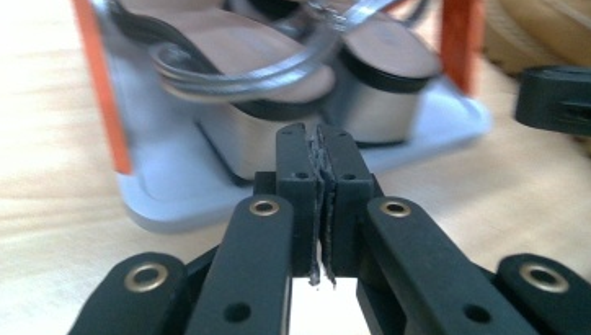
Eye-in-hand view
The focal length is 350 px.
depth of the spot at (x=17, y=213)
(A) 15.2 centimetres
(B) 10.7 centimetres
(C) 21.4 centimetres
A
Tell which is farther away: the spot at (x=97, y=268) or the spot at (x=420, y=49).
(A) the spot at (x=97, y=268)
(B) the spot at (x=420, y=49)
B
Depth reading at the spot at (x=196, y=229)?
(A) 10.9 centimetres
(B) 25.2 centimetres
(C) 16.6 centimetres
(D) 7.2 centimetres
C
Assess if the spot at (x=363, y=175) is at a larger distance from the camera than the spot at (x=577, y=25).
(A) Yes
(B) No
B
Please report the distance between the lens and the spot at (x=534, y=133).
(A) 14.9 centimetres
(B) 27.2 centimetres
B
